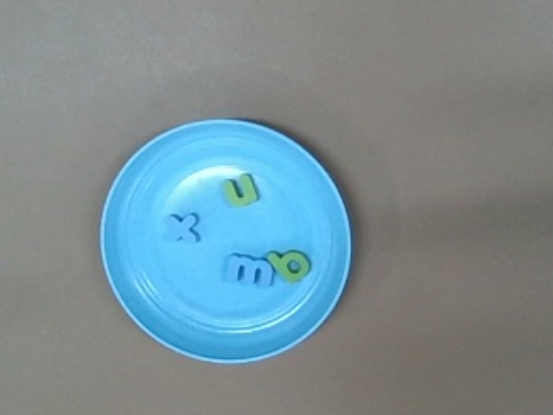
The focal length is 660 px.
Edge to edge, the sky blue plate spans 20.1cm.
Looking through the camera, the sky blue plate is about 55.2cm away.
